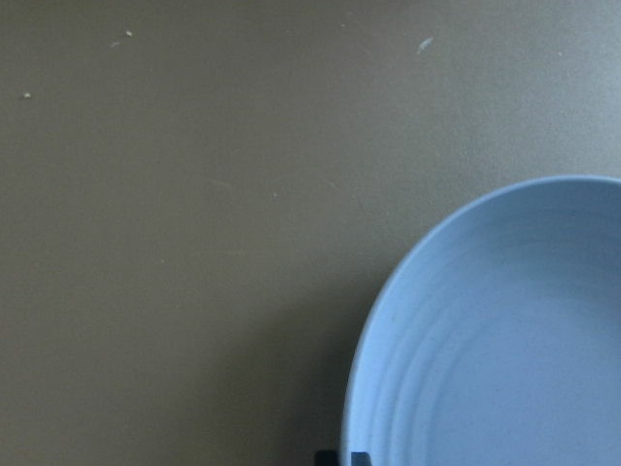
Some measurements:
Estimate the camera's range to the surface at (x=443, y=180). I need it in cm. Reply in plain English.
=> 20.0 centimetres.
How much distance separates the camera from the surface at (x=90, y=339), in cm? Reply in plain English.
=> The surface at (x=90, y=339) sits about 15.7 centimetres away.
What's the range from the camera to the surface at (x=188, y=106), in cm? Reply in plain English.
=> Around 18.3 centimetres.
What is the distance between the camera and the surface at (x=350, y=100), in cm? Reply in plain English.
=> Roughly 19.9 centimetres.
